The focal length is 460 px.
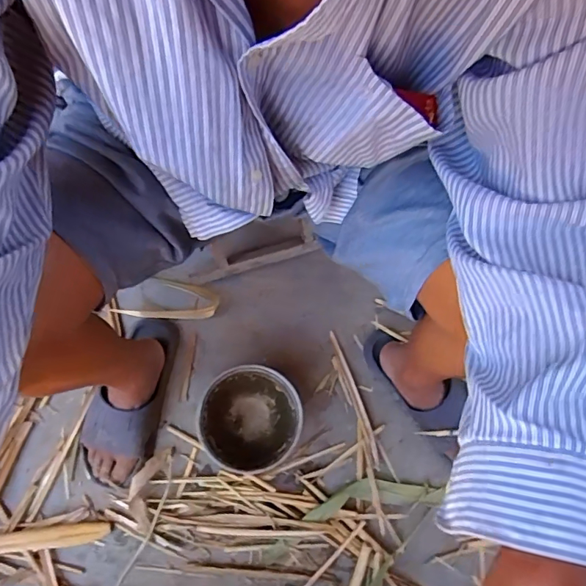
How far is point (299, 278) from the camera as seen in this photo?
898 mm

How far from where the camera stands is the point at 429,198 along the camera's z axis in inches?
17.75

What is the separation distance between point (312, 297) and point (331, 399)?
19.6cm

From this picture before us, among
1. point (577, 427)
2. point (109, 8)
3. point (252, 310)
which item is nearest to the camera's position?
point (109, 8)

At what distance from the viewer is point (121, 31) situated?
0.234 m

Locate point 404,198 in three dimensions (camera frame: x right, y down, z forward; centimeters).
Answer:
(11.2, -9.5, 46.7)

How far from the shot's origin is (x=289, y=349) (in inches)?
33.18

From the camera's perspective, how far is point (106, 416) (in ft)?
2.350

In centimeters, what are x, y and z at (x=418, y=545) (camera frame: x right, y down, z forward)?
(20.3, 40.9, 75.0)

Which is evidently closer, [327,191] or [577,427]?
[577,427]

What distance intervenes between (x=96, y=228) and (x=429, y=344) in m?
0.392

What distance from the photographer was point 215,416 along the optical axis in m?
0.772

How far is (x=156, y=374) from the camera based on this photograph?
0.772 metres

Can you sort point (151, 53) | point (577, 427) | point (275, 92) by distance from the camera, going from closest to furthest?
point (151, 53)
point (577, 427)
point (275, 92)

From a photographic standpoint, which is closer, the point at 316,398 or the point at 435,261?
the point at 435,261

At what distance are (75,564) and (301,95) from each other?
2.518ft

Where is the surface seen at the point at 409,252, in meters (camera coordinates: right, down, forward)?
(0.117, -0.040, 0.463)

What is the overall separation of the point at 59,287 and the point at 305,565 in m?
0.579

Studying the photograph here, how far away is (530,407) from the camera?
28.5 centimetres

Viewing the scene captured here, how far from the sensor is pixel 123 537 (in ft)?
2.393

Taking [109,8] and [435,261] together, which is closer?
[109,8]

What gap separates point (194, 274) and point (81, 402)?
0.942 feet

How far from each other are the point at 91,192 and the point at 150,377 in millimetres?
397
